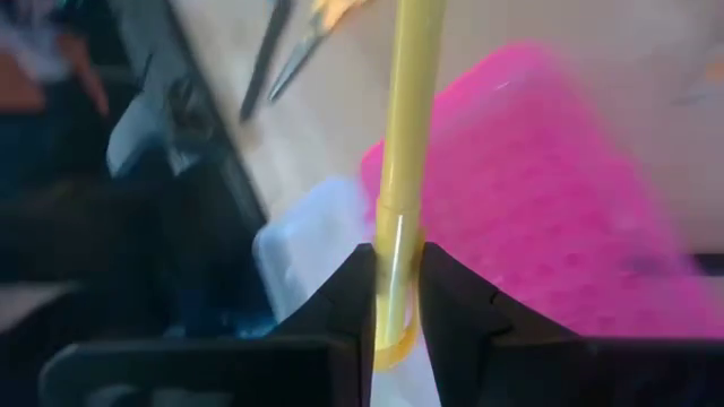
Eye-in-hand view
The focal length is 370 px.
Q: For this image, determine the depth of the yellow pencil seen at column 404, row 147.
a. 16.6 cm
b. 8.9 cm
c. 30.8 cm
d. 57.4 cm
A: b
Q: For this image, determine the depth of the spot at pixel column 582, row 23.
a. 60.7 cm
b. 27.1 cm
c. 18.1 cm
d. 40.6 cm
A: c
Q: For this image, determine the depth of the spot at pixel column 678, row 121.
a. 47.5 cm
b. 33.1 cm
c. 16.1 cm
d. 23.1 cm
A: c
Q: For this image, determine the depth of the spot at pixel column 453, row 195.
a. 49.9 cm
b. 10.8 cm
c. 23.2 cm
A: c
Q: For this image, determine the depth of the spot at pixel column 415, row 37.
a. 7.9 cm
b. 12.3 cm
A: a
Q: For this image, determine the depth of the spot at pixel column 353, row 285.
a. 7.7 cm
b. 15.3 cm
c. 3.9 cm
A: a
